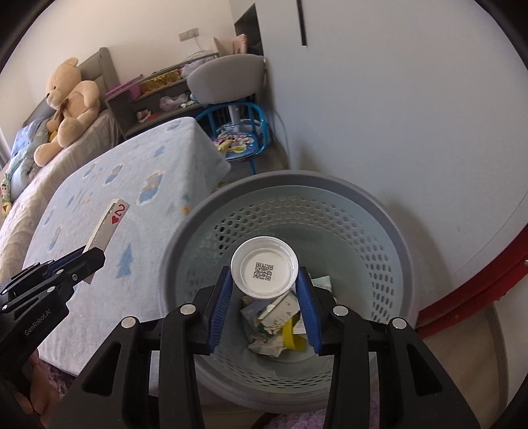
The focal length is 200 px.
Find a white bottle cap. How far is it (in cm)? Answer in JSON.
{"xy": [264, 265], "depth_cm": 13.1}
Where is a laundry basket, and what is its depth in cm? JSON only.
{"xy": [340, 233], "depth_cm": 27.9}
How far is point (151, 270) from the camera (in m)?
0.219
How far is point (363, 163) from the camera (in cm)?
33.1
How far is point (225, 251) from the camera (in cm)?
29.0
